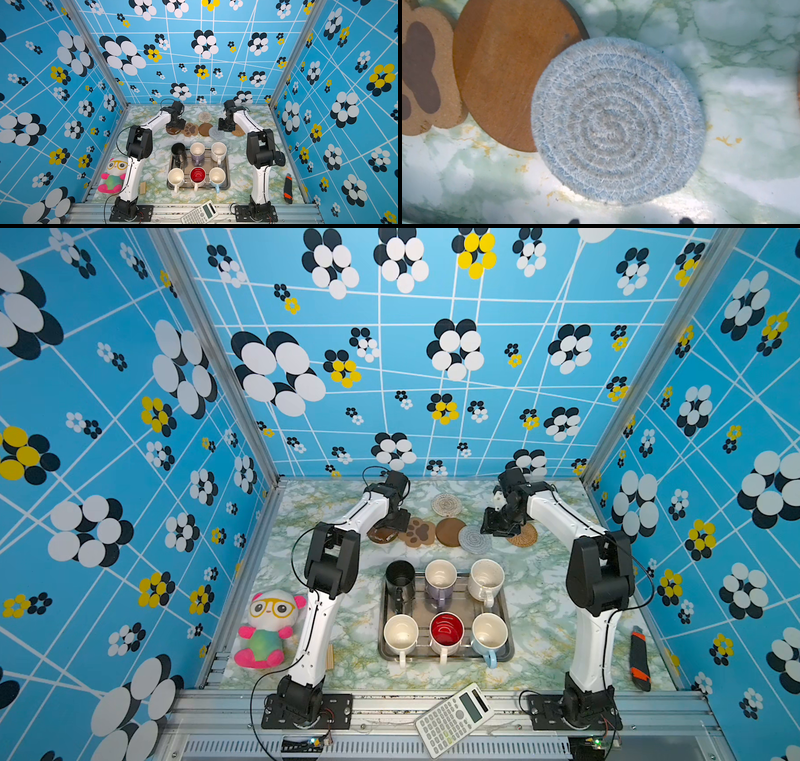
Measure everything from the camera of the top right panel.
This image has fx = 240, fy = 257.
(1) How wide is the grey-blue coaster at [616, 122], so I know how far to open the claw in centimeters? A rough figure will do. Say it as you would aloud.
Solution: Eleven centimetres
